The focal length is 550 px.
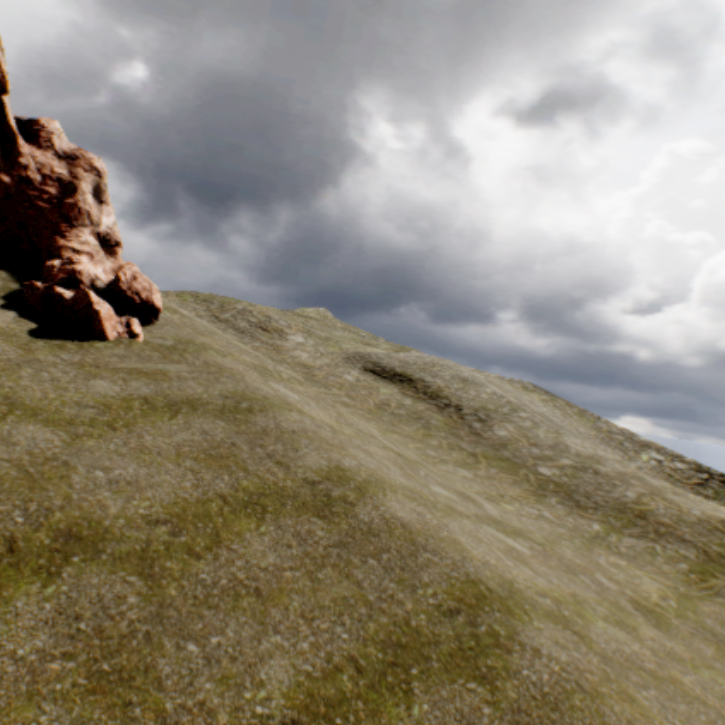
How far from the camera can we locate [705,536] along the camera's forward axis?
74.2ft

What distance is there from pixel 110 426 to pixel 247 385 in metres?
4.10

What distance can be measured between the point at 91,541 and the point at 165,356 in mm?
6494

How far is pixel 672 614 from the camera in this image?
53.0ft

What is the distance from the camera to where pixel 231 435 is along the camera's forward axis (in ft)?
34.7

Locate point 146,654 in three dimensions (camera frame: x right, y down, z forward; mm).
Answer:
(-2330, 3096, 5922)

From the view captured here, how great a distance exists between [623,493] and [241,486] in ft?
69.2

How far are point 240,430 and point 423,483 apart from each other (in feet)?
18.2

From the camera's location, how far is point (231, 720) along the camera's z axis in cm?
563

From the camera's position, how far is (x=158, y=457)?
9.05 m

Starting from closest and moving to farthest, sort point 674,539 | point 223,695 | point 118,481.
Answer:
1. point 223,695
2. point 118,481
3. point 674,539

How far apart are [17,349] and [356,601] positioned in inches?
323

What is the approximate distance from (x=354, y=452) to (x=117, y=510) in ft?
19.2

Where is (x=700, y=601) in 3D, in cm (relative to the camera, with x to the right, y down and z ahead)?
(1031, 729, 1826)

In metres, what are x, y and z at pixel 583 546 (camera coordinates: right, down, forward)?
(7.26, 6.04, 19.26)

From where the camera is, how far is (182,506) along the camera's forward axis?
8.15m

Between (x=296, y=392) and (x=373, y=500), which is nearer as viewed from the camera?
(x=373, y=500)

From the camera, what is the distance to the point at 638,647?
1108cm

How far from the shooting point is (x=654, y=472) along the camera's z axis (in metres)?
42.0

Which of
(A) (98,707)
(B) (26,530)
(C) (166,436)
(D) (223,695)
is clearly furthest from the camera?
(C) (166,436)

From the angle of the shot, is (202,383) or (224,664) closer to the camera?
(224,664)

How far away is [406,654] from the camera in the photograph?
7122 millimetres

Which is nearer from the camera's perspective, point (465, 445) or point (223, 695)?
point (223, 695)
